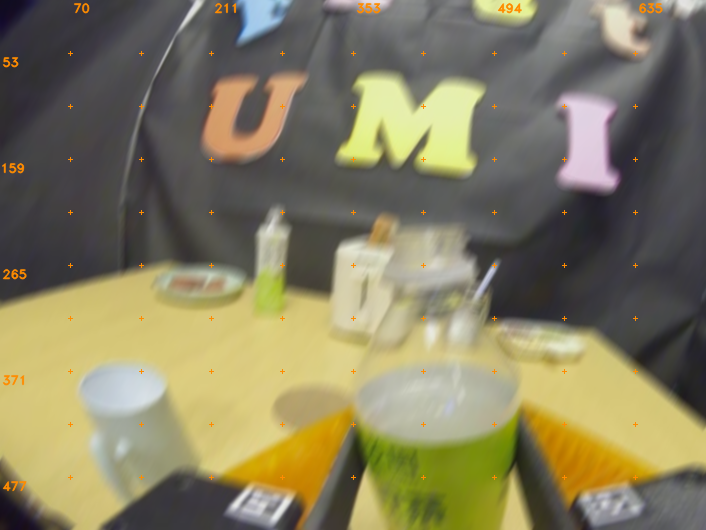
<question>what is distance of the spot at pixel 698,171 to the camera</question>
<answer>0.568 metres.</answer>
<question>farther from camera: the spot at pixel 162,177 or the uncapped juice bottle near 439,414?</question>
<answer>The spot at pixel 162,177.</answer>
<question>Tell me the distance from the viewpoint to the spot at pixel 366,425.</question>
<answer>0.107 metres.</answer>
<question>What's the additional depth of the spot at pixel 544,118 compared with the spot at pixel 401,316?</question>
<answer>0.597 metres.</answer>
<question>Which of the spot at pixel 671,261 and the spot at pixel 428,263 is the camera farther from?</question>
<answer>The spot at pixel 671,261.</answer>
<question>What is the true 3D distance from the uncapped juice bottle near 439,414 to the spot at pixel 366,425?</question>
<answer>0.026 metres.</answer>
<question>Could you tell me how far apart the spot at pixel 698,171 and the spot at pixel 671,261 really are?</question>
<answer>0.323 metres.</answer>
